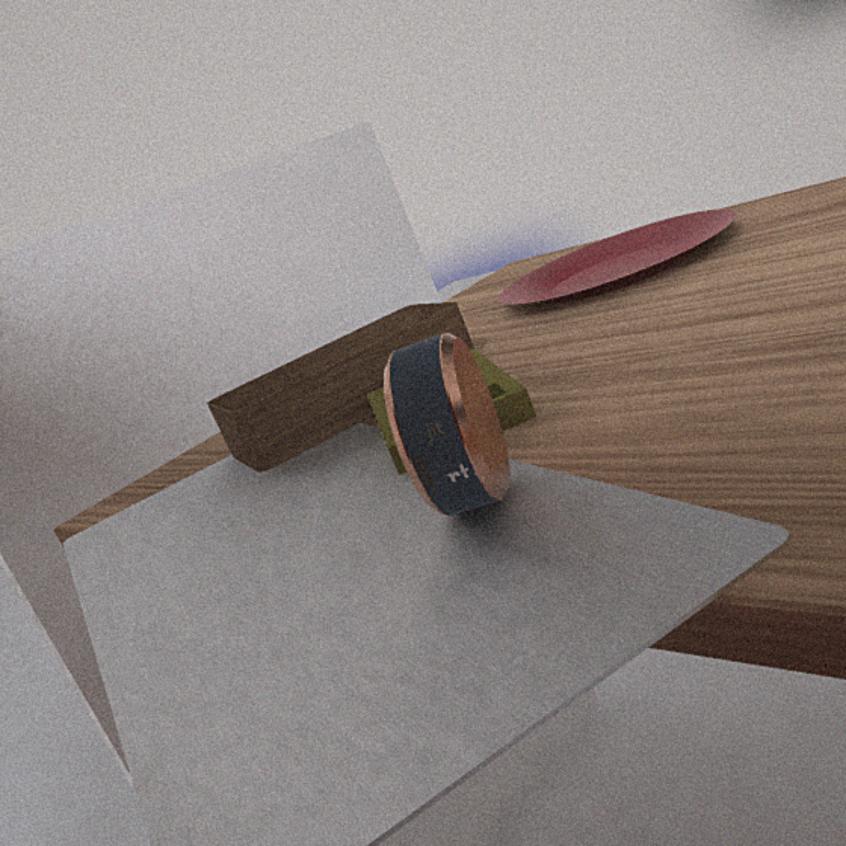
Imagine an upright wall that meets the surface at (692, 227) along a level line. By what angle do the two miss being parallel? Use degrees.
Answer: 73°.
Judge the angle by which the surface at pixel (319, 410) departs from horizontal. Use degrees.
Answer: 90°.
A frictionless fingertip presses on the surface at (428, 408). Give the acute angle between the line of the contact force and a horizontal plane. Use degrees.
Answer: 30°.
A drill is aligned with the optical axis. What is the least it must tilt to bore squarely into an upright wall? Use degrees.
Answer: 15°.
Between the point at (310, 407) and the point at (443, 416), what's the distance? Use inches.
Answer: 11.4 inches.
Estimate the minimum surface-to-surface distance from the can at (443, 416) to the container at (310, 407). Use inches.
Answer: 8.2 inches.
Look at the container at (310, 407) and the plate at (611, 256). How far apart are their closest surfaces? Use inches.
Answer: 3.0 inches.
